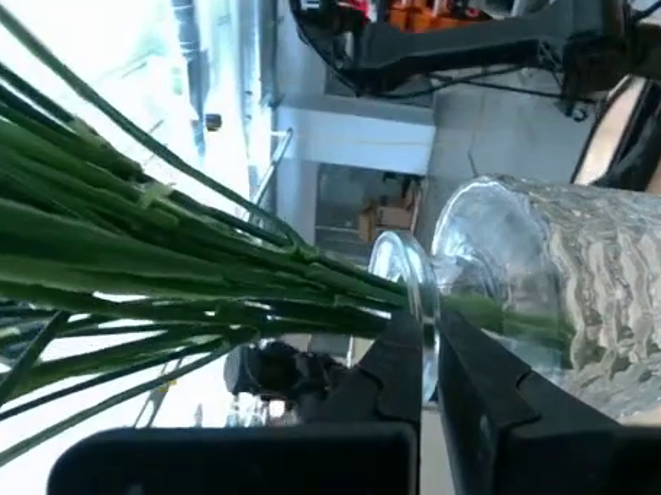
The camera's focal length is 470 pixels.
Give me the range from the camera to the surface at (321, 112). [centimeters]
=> Around 561.9 cm
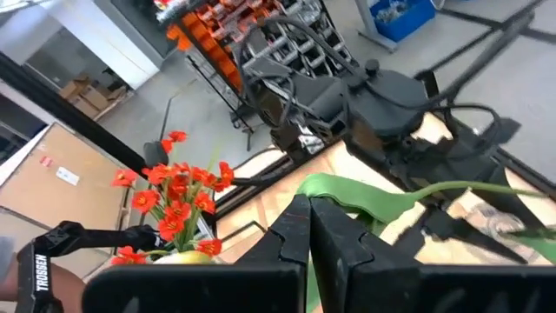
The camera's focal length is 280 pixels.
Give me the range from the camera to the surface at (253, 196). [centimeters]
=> Around 93.2 cm
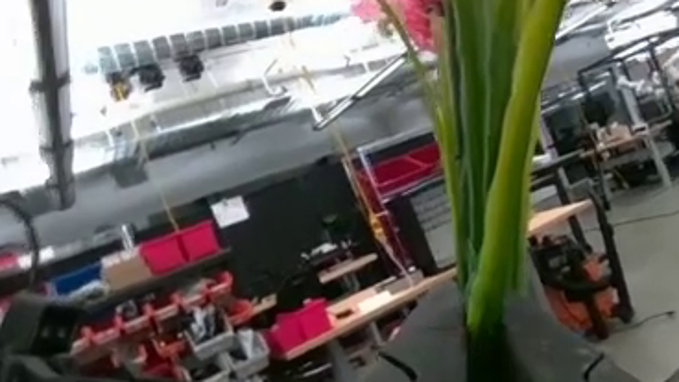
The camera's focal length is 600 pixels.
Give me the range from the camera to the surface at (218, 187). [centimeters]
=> Around 515.2 cm
